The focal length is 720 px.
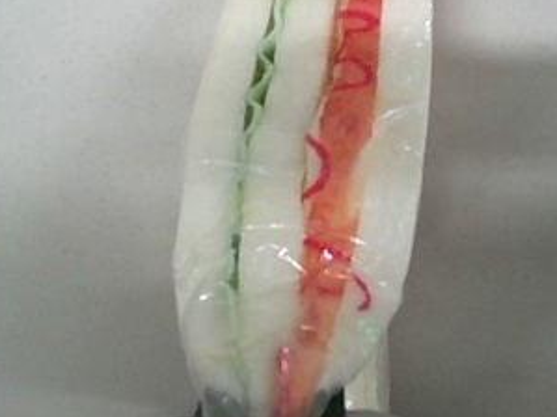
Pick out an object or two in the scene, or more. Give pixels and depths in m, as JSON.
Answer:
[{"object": "sandwich", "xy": [306, 231], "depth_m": 0.134}]

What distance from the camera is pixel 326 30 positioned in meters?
0.15

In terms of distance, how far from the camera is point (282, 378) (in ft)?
0.41

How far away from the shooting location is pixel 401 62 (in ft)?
0.49

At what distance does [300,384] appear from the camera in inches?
4.89

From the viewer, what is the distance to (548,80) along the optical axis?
19.8 cm

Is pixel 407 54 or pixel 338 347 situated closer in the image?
pixel 338 347

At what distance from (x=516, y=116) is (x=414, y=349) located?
3.22 inches

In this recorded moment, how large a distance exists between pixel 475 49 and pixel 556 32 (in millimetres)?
23

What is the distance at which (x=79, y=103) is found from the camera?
0.724ft

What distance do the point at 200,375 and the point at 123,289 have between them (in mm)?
117

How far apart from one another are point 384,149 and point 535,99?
0.272 ft

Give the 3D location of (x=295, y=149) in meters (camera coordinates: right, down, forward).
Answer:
(0.003, -0.012, 0.141)

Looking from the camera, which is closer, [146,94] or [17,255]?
[146,94]

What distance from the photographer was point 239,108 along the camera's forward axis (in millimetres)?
146

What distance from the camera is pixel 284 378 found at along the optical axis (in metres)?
0.12

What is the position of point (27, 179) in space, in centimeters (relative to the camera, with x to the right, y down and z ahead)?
(-7.8, -0.9, 23.2)

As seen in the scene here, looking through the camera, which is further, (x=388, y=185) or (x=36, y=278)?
(x=36, y=278)
